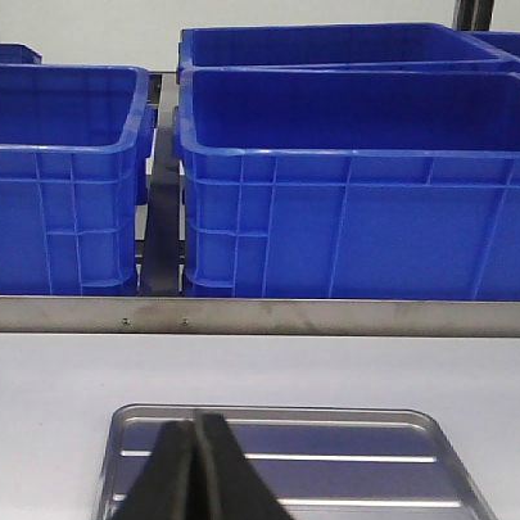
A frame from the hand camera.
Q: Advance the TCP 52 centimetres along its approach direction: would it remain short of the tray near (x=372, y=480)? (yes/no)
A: no
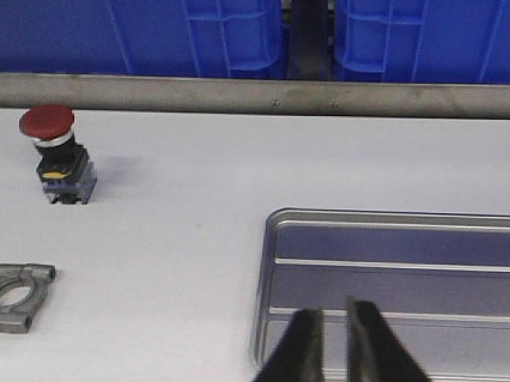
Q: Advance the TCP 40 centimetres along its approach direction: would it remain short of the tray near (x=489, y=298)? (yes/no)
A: no
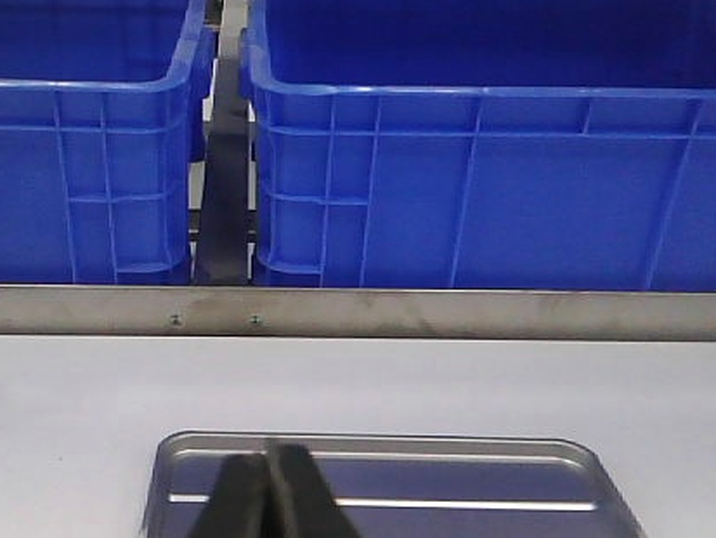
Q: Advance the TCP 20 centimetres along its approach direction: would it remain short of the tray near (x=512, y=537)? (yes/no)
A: yes
